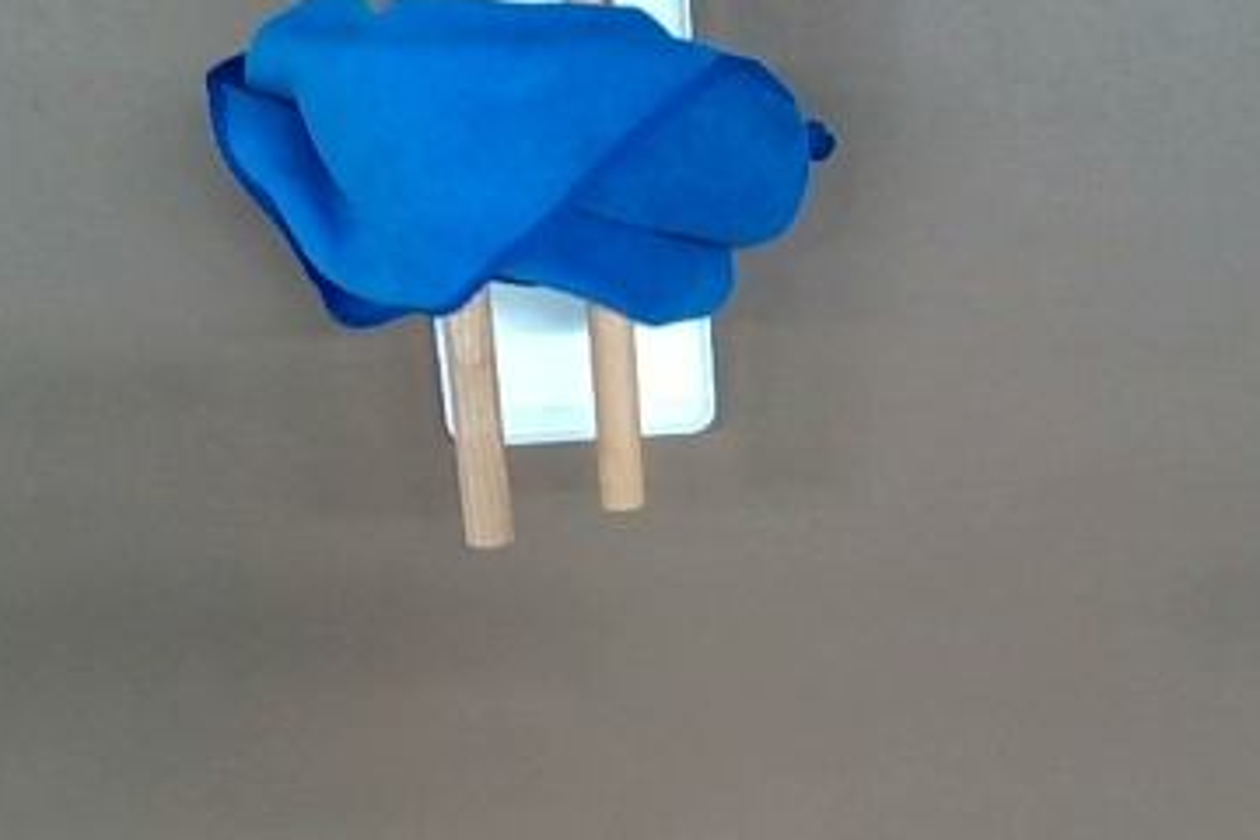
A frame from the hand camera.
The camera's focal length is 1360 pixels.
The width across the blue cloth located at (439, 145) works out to 76 mm.
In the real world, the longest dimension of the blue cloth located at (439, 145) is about 200 mm.
